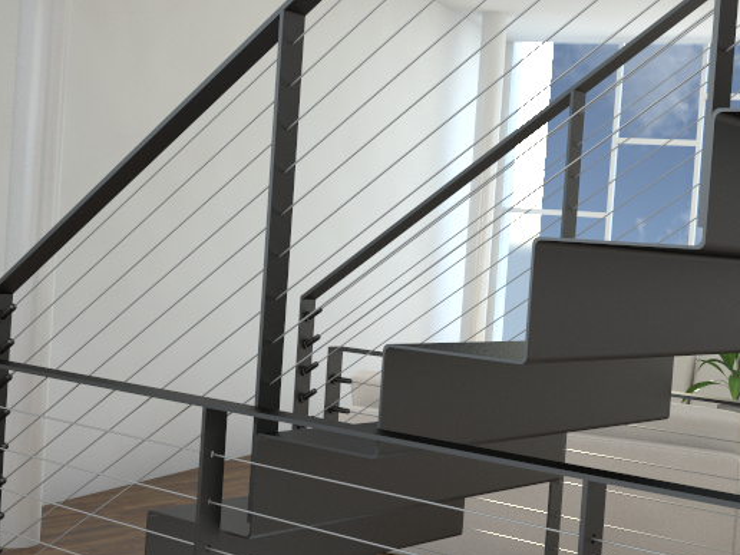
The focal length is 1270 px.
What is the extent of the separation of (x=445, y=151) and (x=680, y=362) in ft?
6.82

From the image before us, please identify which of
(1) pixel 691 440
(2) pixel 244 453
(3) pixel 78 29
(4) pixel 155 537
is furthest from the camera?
(2) pixel 244 453

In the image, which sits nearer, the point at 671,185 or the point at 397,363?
the point at 397,363

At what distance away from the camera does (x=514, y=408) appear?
2.11 m

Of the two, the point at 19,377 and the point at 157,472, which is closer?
the point at 19,377

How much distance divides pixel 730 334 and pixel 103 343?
9.76 ft

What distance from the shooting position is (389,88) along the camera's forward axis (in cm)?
683

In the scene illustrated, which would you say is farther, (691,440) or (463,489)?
(691,440)

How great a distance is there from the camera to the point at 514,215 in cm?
854

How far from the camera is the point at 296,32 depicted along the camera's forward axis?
79.3 inches

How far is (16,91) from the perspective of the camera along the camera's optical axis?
382 centimetres

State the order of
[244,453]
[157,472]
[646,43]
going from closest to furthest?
1. [646,43]
2. [157,472]
3. [244,453]

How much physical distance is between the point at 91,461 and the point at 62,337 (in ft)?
1.64

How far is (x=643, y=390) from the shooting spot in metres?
2.45

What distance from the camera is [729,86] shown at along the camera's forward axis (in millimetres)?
1551

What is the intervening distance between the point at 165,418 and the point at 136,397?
225 mm

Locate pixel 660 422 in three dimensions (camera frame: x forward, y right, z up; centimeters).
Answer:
(372, 86, -43)

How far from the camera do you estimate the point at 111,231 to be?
4.67m

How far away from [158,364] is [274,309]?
3081mm

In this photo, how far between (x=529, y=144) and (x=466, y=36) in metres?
1.01

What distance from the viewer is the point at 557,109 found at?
2.71 metres

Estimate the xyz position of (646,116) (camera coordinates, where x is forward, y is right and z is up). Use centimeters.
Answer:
(819, 179, 104)

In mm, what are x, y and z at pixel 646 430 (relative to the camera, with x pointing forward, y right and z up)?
(3749, 823, -457)
